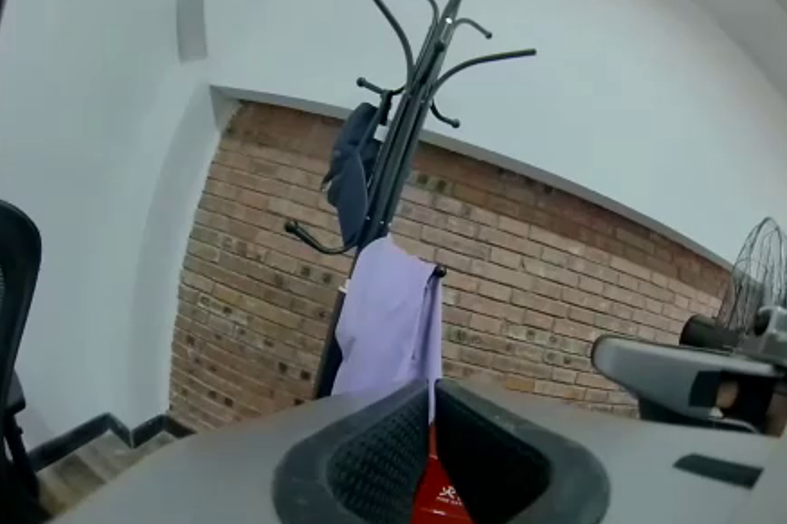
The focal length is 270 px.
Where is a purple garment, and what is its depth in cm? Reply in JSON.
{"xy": [393, 310], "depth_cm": 39.5}
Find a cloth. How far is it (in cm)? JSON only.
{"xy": [357, 150], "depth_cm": 42.4}
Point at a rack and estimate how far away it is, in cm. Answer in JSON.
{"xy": [425, 76], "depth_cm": 41.3}
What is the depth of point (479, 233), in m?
0.899
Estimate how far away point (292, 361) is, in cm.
84.9
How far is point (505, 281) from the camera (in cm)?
89.7
